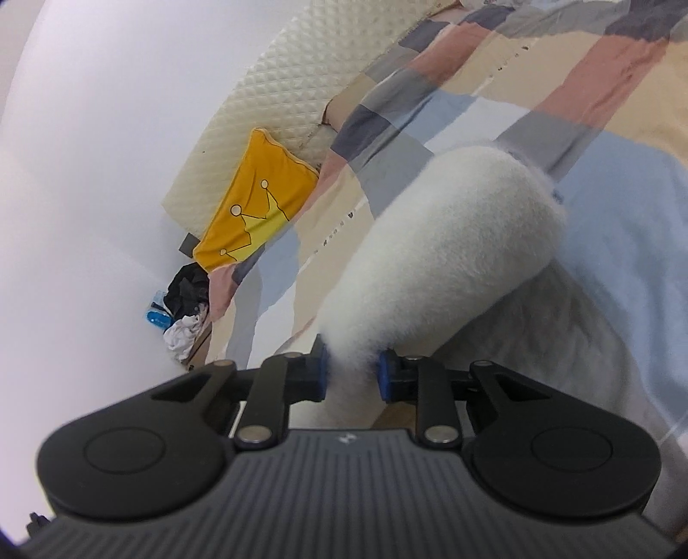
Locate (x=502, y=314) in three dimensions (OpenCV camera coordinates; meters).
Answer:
(0.132, 0.043, 0.255)

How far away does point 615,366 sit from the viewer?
148 mm

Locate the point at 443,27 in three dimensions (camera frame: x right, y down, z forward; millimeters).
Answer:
(300, -775, 798)

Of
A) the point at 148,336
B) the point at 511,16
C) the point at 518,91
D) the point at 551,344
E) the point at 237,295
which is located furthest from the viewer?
the point at 148,336

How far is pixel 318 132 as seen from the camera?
1.13m

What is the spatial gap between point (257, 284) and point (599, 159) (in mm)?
885

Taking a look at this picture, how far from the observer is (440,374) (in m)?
0.08

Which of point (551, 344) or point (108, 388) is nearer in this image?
point (551, 344)

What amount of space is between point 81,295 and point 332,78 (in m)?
1.54

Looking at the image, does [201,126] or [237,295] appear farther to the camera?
[201,126]

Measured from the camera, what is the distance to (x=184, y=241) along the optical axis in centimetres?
151.4

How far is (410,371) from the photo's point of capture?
0.301 ft

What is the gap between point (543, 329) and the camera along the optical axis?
0.703 ft

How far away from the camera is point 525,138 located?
0.37 meters

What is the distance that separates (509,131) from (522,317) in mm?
309

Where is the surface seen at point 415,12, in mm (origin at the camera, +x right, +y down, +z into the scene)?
(233, -922, 880)

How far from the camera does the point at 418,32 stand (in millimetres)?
878

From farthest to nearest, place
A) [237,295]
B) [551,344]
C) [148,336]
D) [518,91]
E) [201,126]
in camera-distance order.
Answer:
[148,336], [201,126], [237,295], [518,91], [551,344]

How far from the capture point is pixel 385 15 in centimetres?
89.8

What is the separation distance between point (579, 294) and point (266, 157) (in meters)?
1.09

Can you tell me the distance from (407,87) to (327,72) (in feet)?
1.40

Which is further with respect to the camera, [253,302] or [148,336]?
[148,336]

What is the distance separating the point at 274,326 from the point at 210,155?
2.935 feet
